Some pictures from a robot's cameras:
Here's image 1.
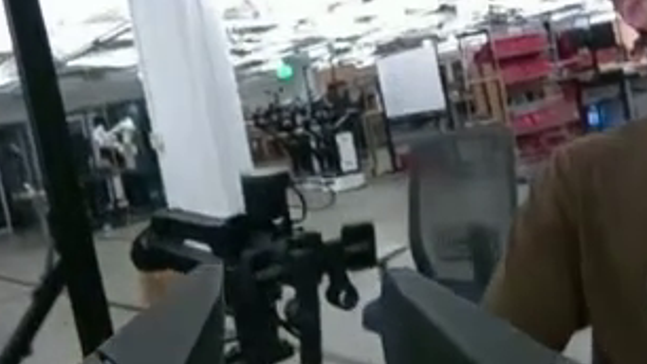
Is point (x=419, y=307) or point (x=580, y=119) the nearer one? point (x=419, y=307)
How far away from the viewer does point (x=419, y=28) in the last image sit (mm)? 5055mm
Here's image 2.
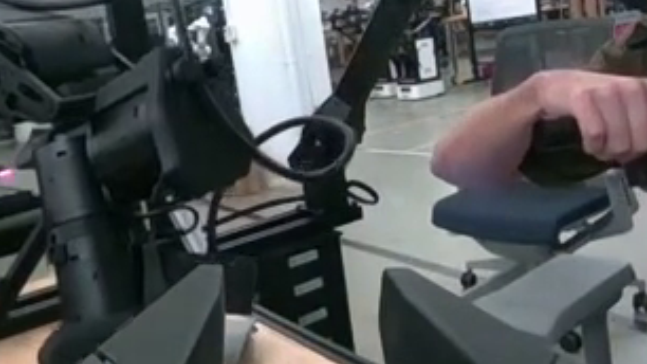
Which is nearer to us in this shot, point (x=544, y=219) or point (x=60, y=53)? point (x=60, y=53)
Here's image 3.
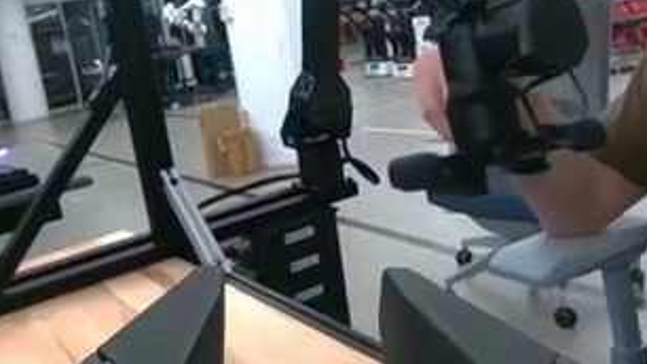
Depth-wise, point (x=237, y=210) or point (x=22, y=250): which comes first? point (x=22, y=250)
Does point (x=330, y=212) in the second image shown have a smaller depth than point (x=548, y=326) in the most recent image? yes
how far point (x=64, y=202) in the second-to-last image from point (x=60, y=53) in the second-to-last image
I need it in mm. 79mm
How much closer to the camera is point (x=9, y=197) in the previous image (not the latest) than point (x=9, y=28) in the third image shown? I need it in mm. 3470mm
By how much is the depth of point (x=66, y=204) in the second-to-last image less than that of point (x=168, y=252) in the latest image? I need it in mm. 443mm
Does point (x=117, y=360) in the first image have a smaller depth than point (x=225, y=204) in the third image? yes
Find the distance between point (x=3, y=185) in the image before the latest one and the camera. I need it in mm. 1063mm
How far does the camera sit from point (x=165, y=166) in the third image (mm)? 770mm
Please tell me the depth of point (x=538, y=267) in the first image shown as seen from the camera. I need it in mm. 758mm
